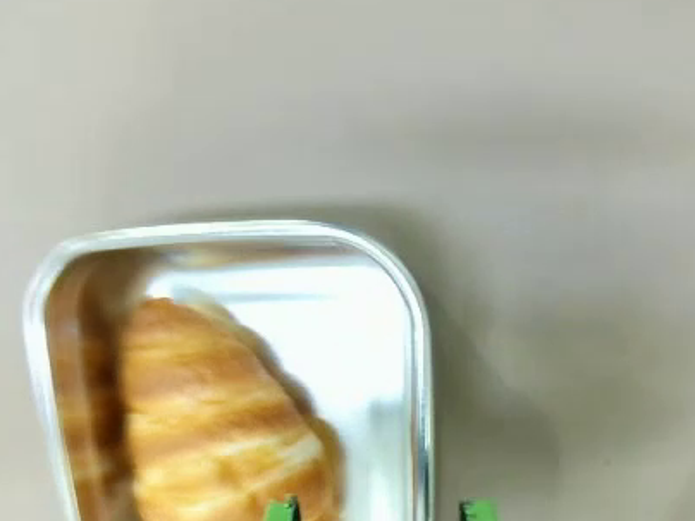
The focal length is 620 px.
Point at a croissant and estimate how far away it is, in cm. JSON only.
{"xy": [222, 444], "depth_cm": 20.0}
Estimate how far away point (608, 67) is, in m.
0.175
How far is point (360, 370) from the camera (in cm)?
21.9
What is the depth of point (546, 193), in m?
0.190
